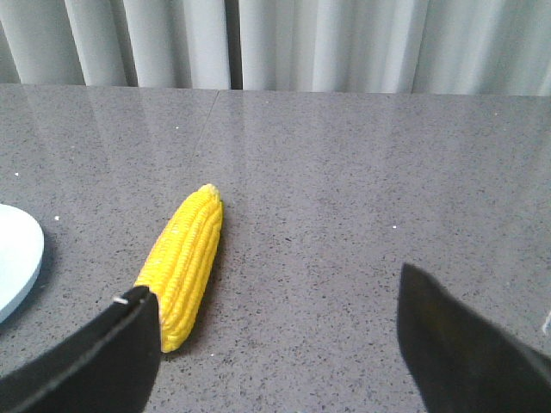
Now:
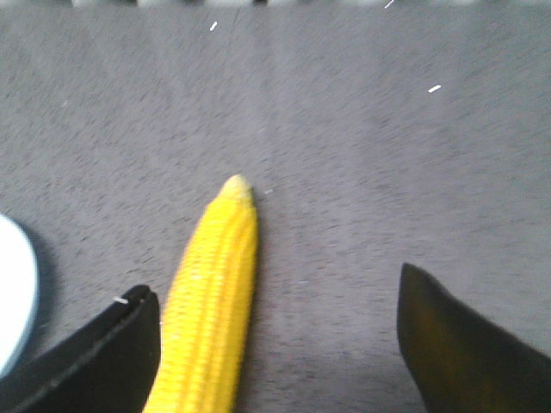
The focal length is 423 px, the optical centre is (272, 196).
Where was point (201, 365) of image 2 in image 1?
[174, 280]
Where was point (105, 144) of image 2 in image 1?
[104, 172]
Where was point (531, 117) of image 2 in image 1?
[435, 159]
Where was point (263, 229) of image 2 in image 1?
[227, 224]
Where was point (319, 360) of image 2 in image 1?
[267, 304]
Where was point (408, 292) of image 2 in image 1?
on the gripper
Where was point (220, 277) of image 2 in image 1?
[194, 232]
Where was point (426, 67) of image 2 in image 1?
[359, 129]
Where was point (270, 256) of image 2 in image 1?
[233, 241]
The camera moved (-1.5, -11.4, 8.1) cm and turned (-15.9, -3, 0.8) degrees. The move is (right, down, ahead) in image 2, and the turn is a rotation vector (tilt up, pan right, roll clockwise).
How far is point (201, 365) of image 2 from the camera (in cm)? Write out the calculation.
Match in image 1: (174, 280)
Lens distortion: small
With the camera's turn undone = (174, 280) rotated by (15.9, 3, -0.8) degrees = (199, 162)
Disparity in y = 162 - 365 = -203 px
Pixels from centre = 162 - 196 = -34 px
Depth = (focal length * move down - pixels from centre * move ahead) / disparity = (423 * (-11.4) - (-34) * 8.1) / (-203) = (-4822.2 - (-275.4)) / (-203) = -4546.8 / (-203) = 22.4 cm
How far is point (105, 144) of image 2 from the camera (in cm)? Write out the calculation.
Match in image 1: (104, 172)
Lens distortion: small
With the camera's turn undone = (104, 172) rotated by (15.9, 3, -0.8) degrees = (120, 53)
Disparity in y = 53 - 144 = -91 px
Pixels from centre = 53 - 196 = -143 px
Depth = (focal length * move down - pixels from centre * move ahead) / disparity = (423 * (-11.4) - (-143) * 8.1) / (-91) = (-4822.2 - (-1158.3)) / (-91) = -3663.9 / (-91) = 40.3 cm
